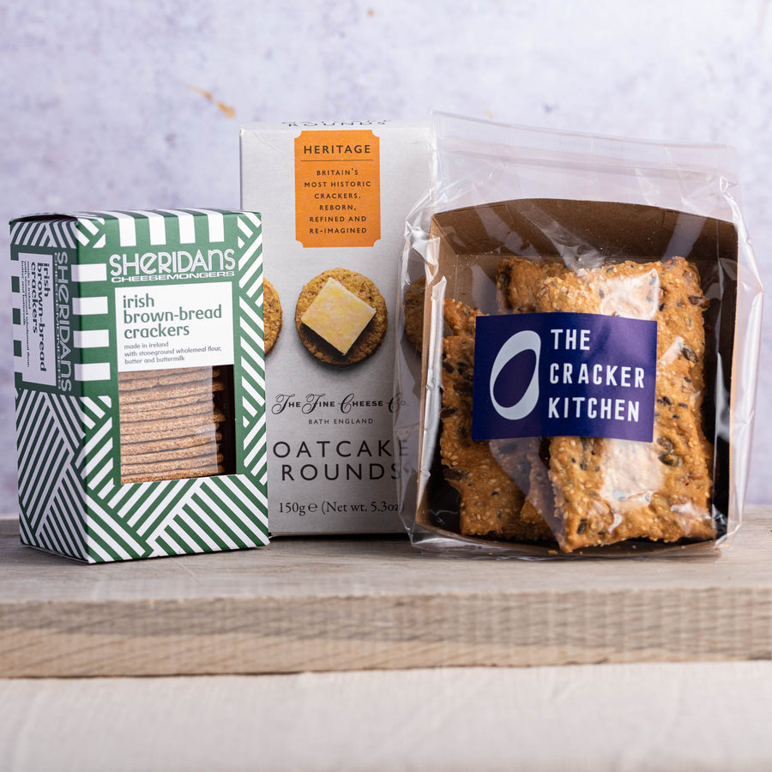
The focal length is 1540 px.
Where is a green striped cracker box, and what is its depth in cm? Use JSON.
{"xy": [139, 382], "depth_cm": 59.7}
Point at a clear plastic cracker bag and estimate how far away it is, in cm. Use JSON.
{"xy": [573, 347], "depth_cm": 58.6}
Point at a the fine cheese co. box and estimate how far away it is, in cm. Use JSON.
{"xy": [334, 313], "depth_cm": 63.9}
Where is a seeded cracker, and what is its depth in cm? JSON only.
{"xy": [679, 440], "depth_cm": 58.9}
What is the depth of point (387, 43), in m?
0.801
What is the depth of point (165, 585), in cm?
57.1
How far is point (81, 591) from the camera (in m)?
0.564
